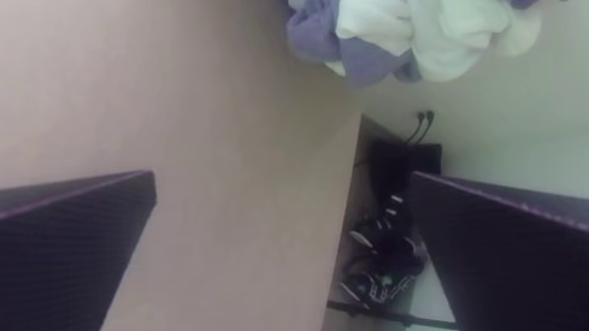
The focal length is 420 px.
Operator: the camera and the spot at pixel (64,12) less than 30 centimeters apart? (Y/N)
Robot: Y
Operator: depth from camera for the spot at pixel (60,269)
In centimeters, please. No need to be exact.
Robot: 7 centimeters
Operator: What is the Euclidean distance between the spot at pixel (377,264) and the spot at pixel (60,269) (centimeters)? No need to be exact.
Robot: 160 centimeters
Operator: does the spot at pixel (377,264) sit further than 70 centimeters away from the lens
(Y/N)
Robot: Y
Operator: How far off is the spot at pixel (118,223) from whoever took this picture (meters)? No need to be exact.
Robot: 0.09 meters
